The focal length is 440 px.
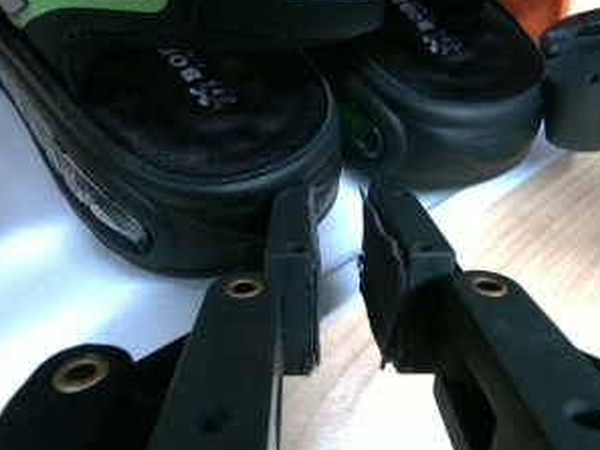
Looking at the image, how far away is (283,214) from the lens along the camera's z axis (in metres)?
0.087

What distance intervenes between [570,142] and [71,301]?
0.466ft

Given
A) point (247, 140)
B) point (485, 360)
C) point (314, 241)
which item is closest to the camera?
point (485, 360)

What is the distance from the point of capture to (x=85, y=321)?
0.344ft

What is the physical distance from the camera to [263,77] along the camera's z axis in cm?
11.5

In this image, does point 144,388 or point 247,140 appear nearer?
point 144,388

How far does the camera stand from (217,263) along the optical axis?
0.339 ft

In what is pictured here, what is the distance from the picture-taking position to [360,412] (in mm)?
116

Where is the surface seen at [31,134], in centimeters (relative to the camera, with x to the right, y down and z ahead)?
(-7.6, -2.6, 12.6)

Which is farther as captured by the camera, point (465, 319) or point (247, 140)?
point (247, 140)

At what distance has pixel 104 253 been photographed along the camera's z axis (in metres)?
0.114

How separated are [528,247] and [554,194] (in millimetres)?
31

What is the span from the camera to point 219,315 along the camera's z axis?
0.066m

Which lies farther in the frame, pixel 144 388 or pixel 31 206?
pixel 31 206

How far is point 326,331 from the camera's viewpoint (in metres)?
0.124

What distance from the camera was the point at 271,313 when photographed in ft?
0.219

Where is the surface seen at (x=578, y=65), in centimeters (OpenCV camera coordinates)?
(8.0, -4.6, 12.4)

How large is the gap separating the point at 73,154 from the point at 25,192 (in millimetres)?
27

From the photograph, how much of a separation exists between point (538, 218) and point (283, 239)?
12.5 cm

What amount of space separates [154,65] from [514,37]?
108mm

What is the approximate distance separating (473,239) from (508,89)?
0.053 m

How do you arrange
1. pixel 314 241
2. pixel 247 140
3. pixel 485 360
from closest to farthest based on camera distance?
1. pixel 485 360
2. pixel 314 241
3. pixel 247 140

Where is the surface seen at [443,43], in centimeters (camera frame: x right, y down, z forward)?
(4.2, -5.3, 12.8)
